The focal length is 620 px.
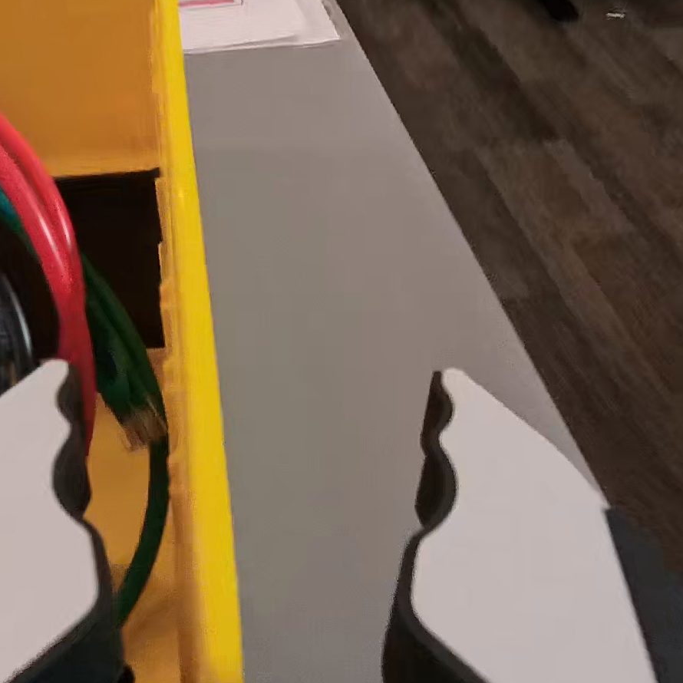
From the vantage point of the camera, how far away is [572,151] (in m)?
1.67

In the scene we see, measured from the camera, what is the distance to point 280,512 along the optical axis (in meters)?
0.19

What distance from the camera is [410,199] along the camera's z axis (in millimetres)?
298

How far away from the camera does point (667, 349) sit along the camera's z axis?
1272 millimetres

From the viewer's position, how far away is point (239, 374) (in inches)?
8.75

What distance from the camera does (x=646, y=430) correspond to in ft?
3.75
